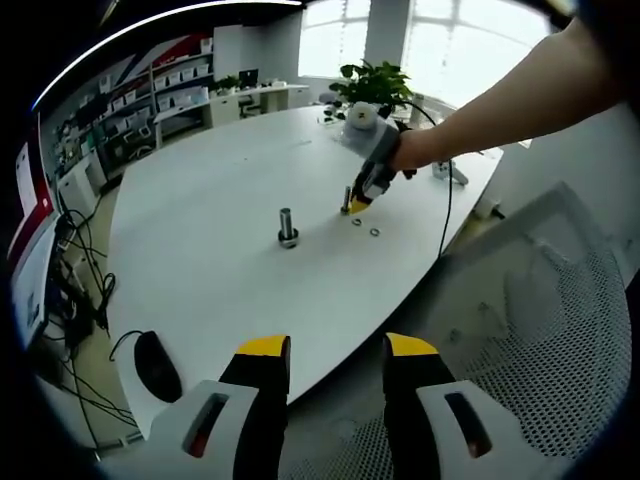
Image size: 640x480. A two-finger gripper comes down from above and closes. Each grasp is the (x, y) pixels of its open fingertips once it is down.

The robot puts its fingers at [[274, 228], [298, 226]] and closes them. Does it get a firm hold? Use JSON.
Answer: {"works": true}

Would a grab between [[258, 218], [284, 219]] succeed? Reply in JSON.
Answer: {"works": false, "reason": "finger_hits_object"}

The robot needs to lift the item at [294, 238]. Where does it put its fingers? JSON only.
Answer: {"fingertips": [[269, 231], [303, 221]]}

